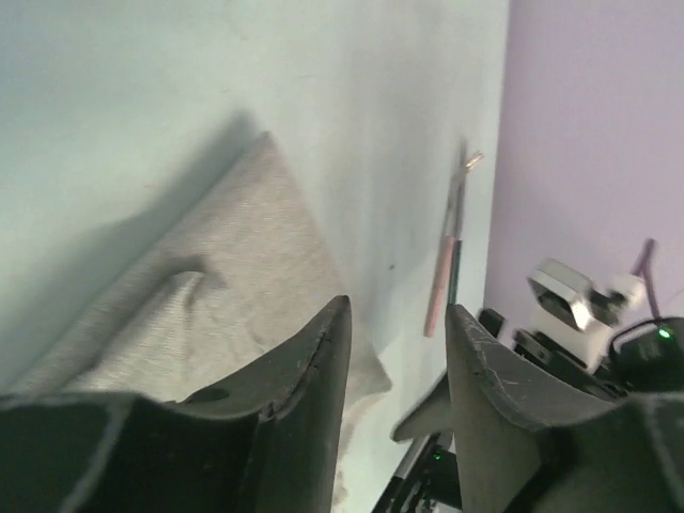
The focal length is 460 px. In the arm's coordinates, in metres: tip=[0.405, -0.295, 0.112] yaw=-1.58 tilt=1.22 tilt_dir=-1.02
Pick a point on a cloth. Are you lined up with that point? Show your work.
Cloth: at (226, 288)
Where the gripper would land if lowered vertically: (198, 273)
Offset right in the picture ≈ 0.017 m
Offset up in the picture ≈ -0.015 m
Picture right, in the arm's axes = (cos(yaw), sin(yaw)) = (cos(-1.58), sin(-1.58)) = (-0.009, -1.000)
Picture up, in the arm's axes = (-sin(yaw), cos(yaw)) = (1.000, -0.009)
Move = offset right · picture right + offset up · picture up = 0.017 · (-0.009, -1.000) + (-0.015) · (1.000, -0.009) = (-0.015, -0.017) m
New position = tip + move = (0.405, -0.295) + (-0.015, -0.017) = (0.390, -0.312) m
Length of the move = √((-0.015)² + (-0.017)²) = 0.023 m
Lined up (within 0.02 m)? 0.023 ≥ 0.02, so no
